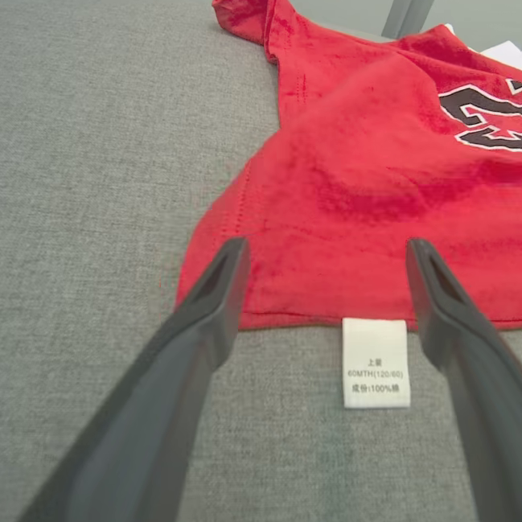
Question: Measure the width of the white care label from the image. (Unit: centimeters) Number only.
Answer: 2.6

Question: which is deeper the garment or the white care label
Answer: garment

